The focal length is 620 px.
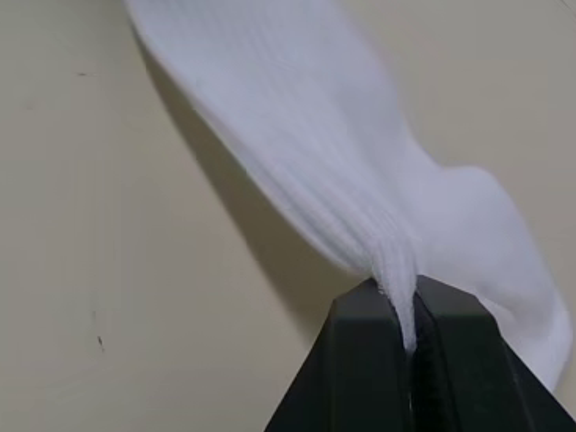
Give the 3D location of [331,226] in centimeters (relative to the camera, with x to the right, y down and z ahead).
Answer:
(0.9, 0.2, 12.6)

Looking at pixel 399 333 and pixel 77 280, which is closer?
pixel 399 333

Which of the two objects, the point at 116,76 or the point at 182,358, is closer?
the point at 182,358

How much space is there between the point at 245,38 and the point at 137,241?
70mm

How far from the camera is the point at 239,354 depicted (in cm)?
13.2

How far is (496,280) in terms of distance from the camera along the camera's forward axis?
14.1 cm

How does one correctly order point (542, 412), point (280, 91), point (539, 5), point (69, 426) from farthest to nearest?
point (539, 5), point (280, 91), point (69, 426), point (542, 412)

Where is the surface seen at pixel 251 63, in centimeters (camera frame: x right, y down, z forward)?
(-1.0, -4.2, 17.2)

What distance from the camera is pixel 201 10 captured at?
185 millimetres

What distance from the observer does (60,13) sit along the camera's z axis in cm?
18.3

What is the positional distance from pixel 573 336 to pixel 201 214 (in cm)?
9.9

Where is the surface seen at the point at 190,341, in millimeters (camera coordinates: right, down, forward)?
(-21, 27, 132)

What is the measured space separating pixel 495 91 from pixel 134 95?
0.120 m

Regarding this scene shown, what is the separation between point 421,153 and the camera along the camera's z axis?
16.8 centimetres

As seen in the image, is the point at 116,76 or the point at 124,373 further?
the point at 116,76

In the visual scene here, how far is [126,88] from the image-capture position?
0.561 feet

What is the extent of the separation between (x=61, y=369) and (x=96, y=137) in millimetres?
61

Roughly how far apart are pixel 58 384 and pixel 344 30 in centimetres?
12.9

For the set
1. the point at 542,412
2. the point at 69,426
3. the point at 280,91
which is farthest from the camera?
the point at 280,91

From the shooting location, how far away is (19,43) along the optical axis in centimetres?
17.3

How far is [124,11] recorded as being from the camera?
189 mm

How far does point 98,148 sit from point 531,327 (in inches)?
4.51

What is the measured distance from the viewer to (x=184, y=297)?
138 mm
